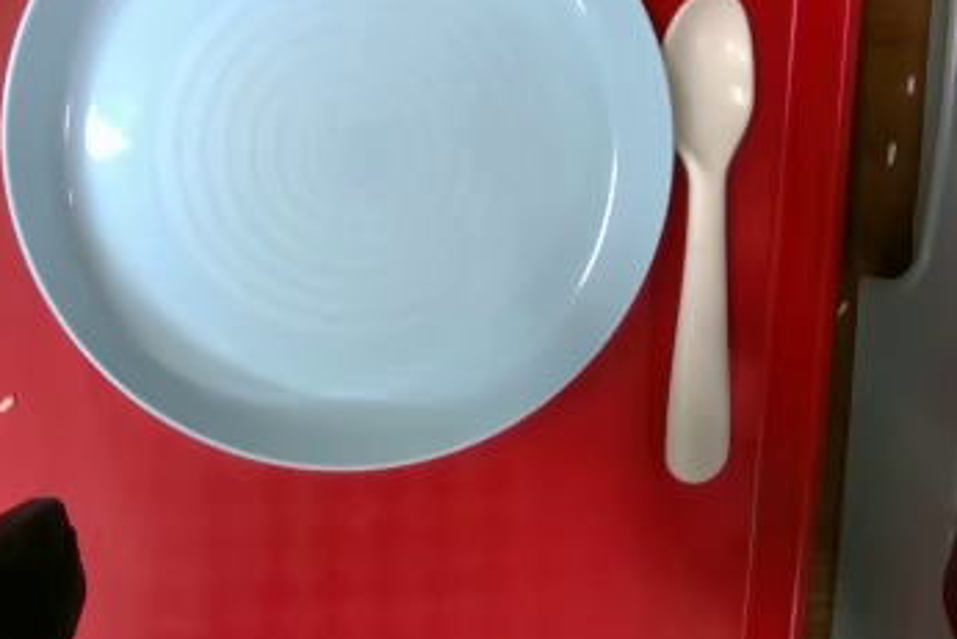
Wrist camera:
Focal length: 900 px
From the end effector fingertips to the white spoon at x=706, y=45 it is 21 cm.
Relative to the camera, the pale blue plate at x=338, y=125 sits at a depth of 27 cm.
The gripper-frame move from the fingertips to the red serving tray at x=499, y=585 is 1 cm left, 16 cm down and 14 cm forward.
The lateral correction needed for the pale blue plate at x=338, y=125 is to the left.
